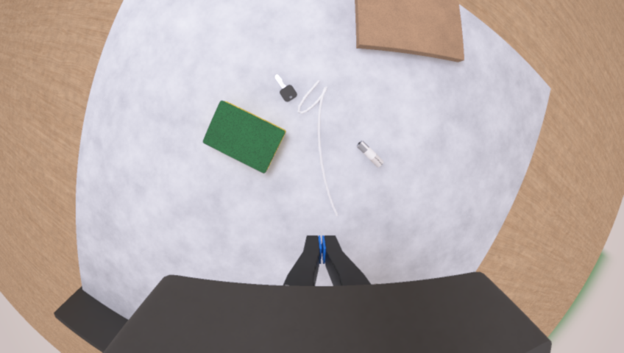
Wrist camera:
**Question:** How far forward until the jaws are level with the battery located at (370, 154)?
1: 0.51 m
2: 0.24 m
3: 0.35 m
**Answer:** 2

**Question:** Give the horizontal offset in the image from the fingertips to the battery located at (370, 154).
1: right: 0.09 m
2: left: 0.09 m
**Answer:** 1

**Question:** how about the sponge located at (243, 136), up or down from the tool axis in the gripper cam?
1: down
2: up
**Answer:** 2

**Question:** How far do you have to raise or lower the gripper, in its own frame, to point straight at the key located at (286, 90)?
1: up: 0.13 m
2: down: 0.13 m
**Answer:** 1

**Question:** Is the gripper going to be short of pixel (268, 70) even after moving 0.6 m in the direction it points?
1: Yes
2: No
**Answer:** 2

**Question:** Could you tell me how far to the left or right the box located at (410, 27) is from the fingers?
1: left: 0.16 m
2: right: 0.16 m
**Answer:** 2

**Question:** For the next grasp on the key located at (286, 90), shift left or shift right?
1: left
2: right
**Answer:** 1

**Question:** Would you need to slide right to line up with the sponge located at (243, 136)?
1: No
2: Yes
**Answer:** 1

